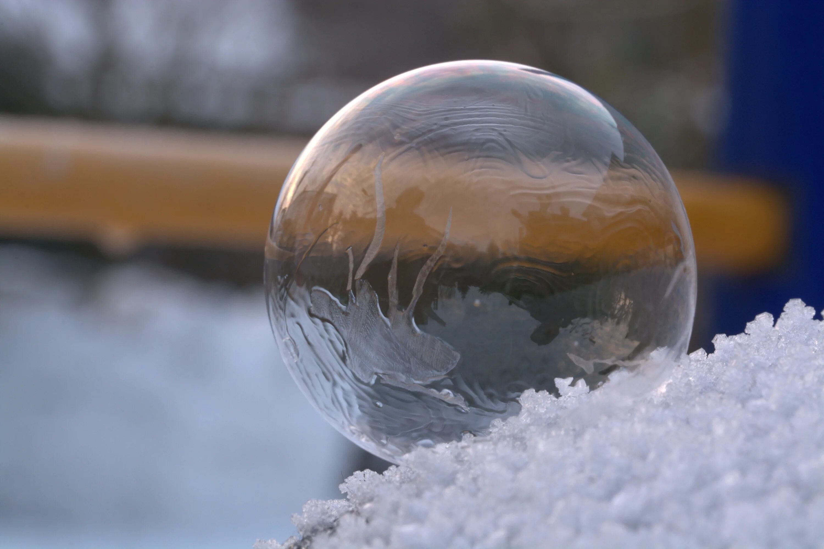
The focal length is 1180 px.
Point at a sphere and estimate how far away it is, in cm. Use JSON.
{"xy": [473, 252], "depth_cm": 12.0}
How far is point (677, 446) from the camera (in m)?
0.10
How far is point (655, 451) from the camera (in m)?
0.10
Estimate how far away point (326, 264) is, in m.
0.12
